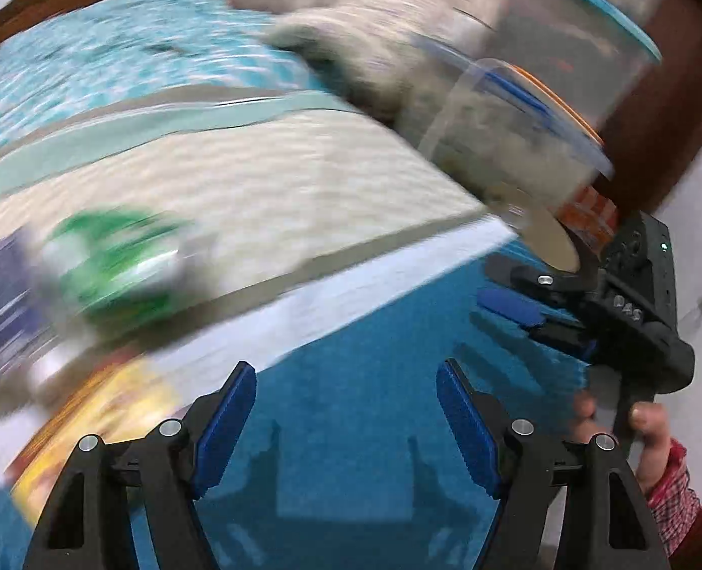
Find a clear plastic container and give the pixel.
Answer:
(533, 118)

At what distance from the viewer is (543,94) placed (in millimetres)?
398

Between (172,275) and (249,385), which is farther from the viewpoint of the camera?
(172,275)

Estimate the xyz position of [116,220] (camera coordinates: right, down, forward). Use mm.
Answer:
(-149, -42, 152)

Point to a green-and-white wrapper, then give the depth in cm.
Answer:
[115,259], 13.2 cm

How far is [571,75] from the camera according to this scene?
0.388m

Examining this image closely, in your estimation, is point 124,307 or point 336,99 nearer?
point 124,307

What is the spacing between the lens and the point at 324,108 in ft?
1.468

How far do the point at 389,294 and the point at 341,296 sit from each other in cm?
4.1

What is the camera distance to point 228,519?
0.115m

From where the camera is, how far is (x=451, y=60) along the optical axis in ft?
1.484

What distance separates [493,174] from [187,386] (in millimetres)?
633

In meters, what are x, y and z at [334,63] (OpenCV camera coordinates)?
(-0.036, -0.506, 0.572)

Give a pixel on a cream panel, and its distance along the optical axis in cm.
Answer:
[256,179], 29.5 cm

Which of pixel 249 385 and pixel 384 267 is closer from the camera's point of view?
pixel 249 385

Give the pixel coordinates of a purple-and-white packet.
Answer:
[9, 300]

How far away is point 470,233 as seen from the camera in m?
0.346

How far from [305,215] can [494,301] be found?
0.594 ft

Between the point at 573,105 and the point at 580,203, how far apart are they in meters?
0.753

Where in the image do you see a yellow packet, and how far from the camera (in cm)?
(99, 420), 10.2 cm

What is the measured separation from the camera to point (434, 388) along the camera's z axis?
204 mm

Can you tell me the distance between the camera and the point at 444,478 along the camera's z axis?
0.163 m

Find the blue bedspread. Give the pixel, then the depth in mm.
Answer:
[356,456], 159 mm
